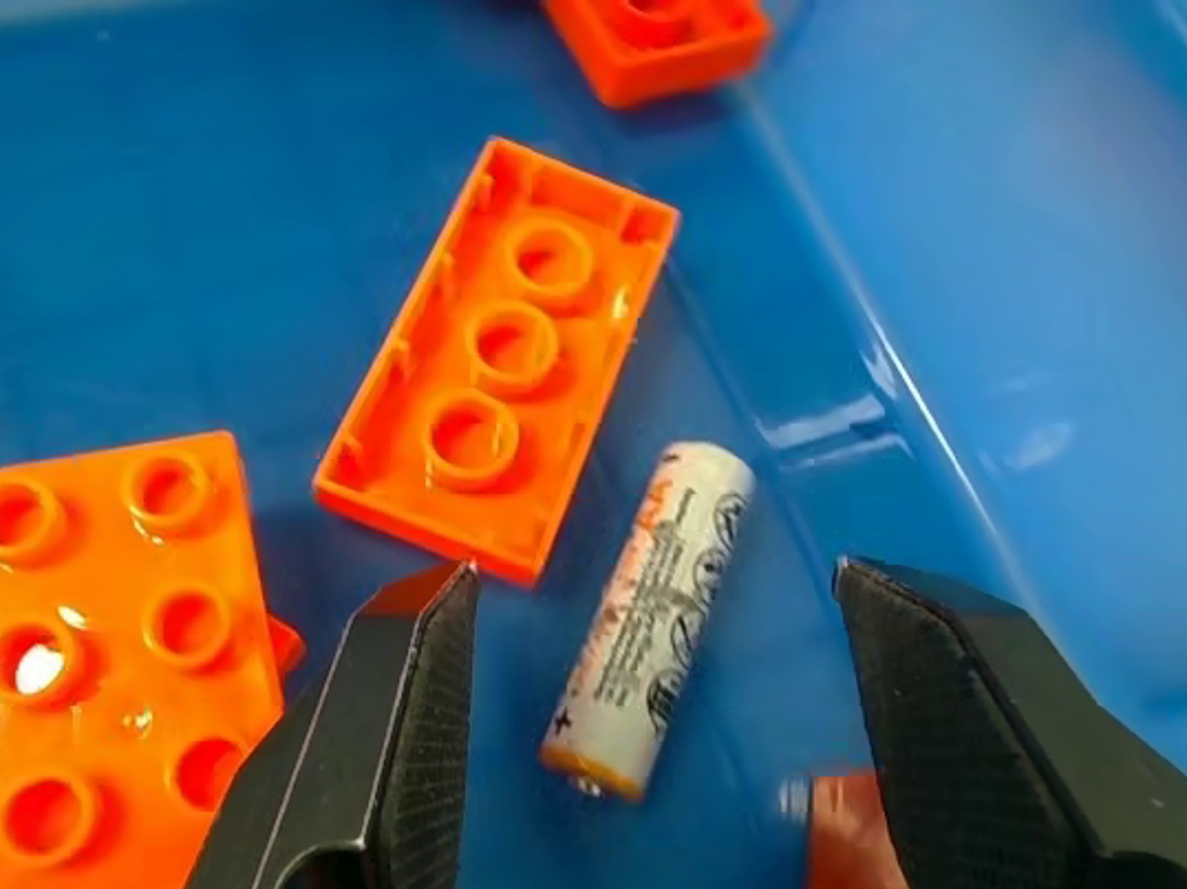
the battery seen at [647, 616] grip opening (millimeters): 14
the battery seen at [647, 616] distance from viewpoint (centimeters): 11.5
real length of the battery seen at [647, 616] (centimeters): 5.1
